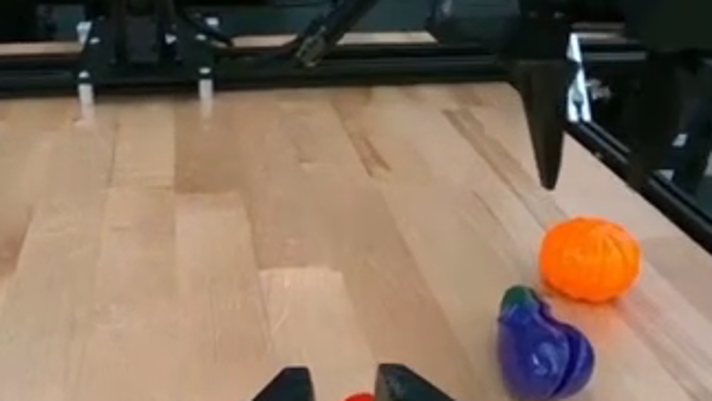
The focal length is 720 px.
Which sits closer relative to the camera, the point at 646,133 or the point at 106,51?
the point at 646,133

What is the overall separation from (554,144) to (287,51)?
1.237 feet

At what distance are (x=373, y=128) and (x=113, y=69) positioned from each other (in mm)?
244

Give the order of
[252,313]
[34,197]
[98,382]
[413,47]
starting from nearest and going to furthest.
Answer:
[98,382] < [252,313] < [34,197] < [413,47]

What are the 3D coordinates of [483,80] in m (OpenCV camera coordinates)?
(0.124, -0.117, 0.740)

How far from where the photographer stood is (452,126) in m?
0.629

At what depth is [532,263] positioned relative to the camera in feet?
1.451

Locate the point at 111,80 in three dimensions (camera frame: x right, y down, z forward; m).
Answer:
(-0.222, -0.108, 0.638)

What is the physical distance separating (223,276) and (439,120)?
0.303m

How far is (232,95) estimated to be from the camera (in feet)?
2.182

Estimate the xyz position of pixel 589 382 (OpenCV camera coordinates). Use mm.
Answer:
(111, 88, 348)

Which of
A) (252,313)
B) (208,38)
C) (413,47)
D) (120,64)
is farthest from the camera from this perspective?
(413,47)

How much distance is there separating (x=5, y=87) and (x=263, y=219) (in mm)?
327

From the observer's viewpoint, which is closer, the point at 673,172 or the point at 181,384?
the point at 181,384

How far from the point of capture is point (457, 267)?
1.414 ft

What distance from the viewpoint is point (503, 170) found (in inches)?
21.94

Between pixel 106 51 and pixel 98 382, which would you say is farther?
pixel 106 51

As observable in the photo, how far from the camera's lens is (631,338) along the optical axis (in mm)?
382

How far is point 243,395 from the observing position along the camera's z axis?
319 mm

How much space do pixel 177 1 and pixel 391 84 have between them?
216 millimetres

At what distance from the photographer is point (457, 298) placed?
1.320 feet

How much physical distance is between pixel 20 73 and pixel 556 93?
1.652 feet

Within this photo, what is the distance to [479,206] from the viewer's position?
0.503m
